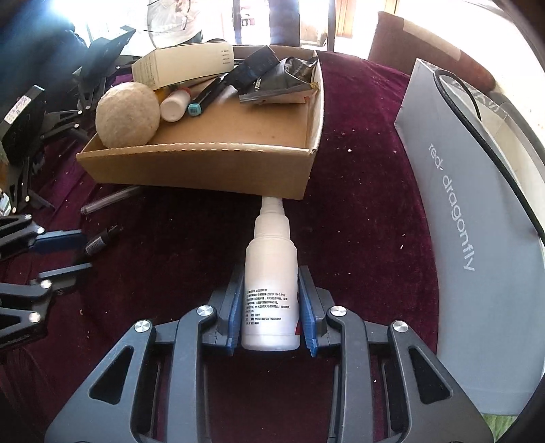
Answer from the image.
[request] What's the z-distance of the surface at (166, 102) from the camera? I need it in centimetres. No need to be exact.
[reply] 16
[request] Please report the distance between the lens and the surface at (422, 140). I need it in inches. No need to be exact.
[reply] 6
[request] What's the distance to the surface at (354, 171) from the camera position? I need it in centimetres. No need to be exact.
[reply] 17
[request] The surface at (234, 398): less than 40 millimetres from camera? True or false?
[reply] False.
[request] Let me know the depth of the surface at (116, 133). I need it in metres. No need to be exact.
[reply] 0.13
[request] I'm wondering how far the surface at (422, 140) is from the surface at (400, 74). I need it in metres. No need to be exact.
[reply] 0.34
